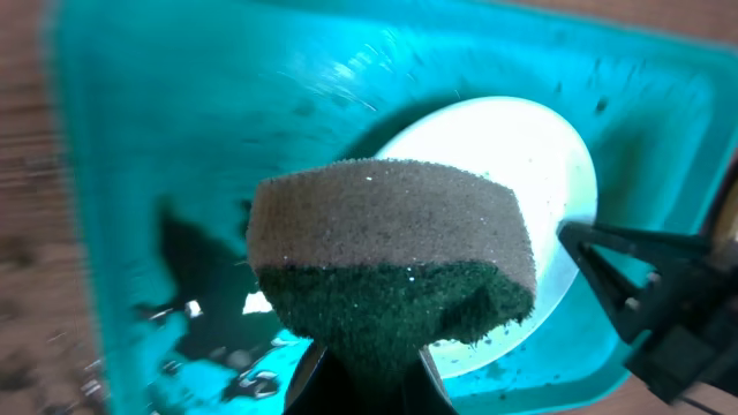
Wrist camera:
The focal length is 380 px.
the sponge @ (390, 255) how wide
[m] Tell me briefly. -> The width of the sponge @ (390, 255) is 0.051 meters.
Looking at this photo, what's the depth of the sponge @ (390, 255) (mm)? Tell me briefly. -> The sponge @ (390, 255) lies at roughly 61 millimeters from the camera.
